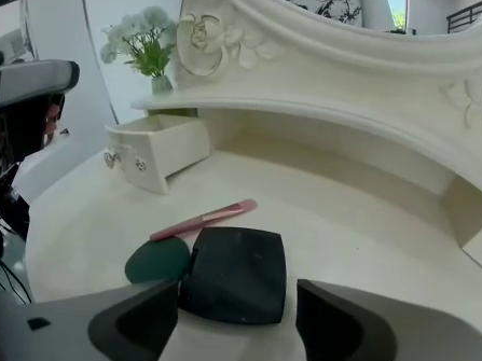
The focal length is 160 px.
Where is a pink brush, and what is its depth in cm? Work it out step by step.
Pixel: (205, 220)
Edges: (151, 240), (256, 202)
Size in pixels = √((256 - 151)² + (240 - 202)²) = 112 px
True size ≈ 11.1 cm
Distance from the camera = focal length · true size / size in pixels = 160 · 11.1 / 112 = 15.9 cm
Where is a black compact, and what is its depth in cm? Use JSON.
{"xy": [236, 275], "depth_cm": 10.1}
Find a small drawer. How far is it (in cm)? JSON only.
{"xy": [159, 149], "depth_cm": 16.8}
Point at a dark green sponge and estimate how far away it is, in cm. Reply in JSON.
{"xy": [156, 261], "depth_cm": 12.4}
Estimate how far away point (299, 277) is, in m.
0.114
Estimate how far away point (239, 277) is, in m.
0.100
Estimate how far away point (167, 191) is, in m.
0.194
